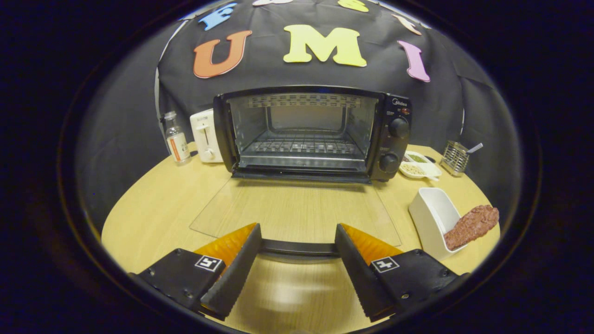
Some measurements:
Q: How far does the camera sit from the black toaster oven at [311, 132]?
A. 0.27 metres
B. 0.45 metres
A: B.
Q: Measure the straight-line distance from the spot at pixel [293, 113] to the black toaster oven at [311, 132].
A. 0.05 metres
B. 0.03 metres
C. 0.02 metres
D. 0.09 metres
A: D.
Q: Please tell me whether the spot at pixel [293, 113] or the spot at pixel [365, 227] is farther from the camera.
A. the spot at pixel [293, 113]
B. the spot at pixel [365, 227]
A: A.
Q: Distance of the spot at pixel [325, 144] from the lens?
A. 0.37 metres
B. 0.17 metres
A: A.
Q: So how far away from us is the spot at pixel [226, 86] in this picture?
A. 0.80 metres
B. 0.49 metres
C. 2.10 metres
D. 1.29 metres
A: B.
